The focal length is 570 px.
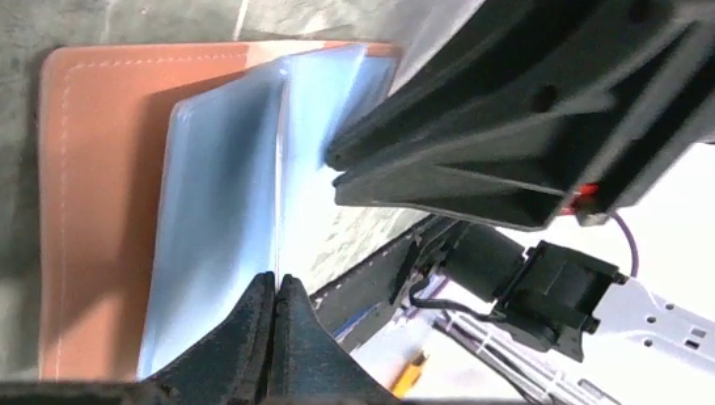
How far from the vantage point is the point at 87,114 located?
11.8 cm

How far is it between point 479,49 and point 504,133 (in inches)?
1.22

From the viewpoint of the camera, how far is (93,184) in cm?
12.9

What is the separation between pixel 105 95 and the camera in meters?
0.12

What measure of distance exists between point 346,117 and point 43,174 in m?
0.13

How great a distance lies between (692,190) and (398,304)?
40.0 centimetres

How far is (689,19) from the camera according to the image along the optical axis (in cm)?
14.3

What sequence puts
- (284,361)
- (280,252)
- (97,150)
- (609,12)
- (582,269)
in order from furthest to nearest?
(582,269)
(280,252)
(609,12)
(97,150)
(284,361)

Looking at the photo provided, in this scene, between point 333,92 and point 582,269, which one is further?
point 582,269

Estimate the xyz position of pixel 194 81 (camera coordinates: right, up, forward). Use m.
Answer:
(-0.042, 0.031, 0.142)

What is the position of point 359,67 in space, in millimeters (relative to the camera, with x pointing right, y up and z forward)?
(0, 49, 210)

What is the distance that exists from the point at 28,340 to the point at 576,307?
0.41 m

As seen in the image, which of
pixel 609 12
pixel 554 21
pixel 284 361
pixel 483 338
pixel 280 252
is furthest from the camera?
pixel 483 338

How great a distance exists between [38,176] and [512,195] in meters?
0.17

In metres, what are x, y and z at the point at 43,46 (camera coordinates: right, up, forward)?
(-0.059, 0.030, 0.102)

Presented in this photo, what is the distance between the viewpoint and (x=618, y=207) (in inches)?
8.16

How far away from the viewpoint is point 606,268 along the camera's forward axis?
1.565 ft

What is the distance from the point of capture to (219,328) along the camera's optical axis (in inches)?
3.98

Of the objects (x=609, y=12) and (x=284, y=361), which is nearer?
(x=284, y=361)

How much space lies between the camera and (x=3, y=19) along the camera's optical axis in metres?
0.09

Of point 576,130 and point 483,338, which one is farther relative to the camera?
point 483,338

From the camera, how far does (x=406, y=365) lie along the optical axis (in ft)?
2.99

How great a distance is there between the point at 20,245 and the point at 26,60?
45 millimetres
